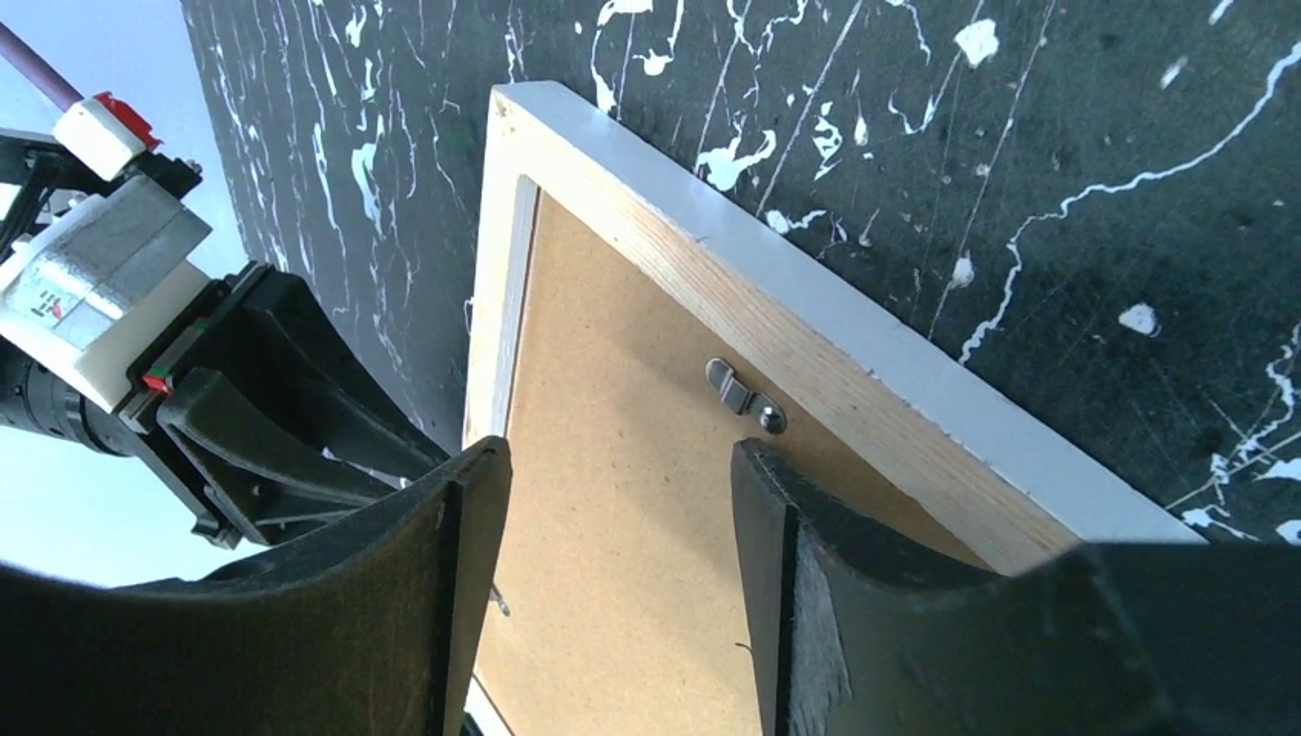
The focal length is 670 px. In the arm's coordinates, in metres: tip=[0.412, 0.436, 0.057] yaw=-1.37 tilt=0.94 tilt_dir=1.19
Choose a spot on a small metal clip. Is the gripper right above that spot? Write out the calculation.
Small metal clip: pixel (747, 402)
Going straight down, the gripper lands at: (695, 418)
Gap right in the image ≈ 0.016 m
Gap up in the image ≈ 0.010 m
Image right, in the arm's axes = (cos(yaw), sin(yaw)) = (cos(-1.37), sin(-1.37)) = (0.199, -0.980)
Image up, in the arm's axes = (-sin(yaw), cos(yaw)) = (0.980, 0.199)
Move = gap right · image right + gap up · image up = 0.016 · (0.199, -0.980) + 0.010 · (0.980, 0.199) = (0.013, -0.014) m
New position = tip + move = (0.412, 0.436) + (0.013, -0.014) = (0.425, 0.422) m
Length of the move = √(0.013² + (-0.014)²) = 0.019 m
Lined up (within 0.02 m)? 0.019 < 0.02, so yes
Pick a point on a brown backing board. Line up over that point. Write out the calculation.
Brown backing board: pixel (615, 658)
Going straight down, the gripper lands at: (695, 418)
Gap right in the image ≈ -0.038 m
Gap up in the image ≈ -0.113 m
Image right, in the arm's axes = (cos(yaw), sin(yaw)) = (cos(-1.37), sin(-1.37)) = (0.199, -0.980)
Image up, in the arm's axes = (-sin(yaw), cos(yaw)) = (0.980, 0.199)
Move = gap right · image right + gap up · image up = -0.038 · (0.199, -0.980) + (-0.113) · (0.980, 0.199) = (-0.118, 0.015) m
New position = tip + move = (0.412, 0.436) + (-0.118, 0.015) = (0.294, 0.451) m
Length of the move = √((-0.118)² + 0.015²) = 0.119 m
Lined up to begin with (within 0.02 m)? 0.119 ≥ 0.02, so no
